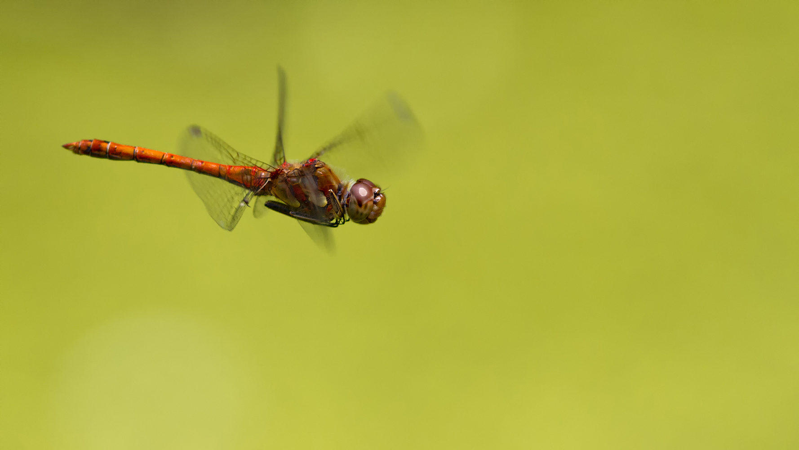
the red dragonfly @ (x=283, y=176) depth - 6.6 centimetres.
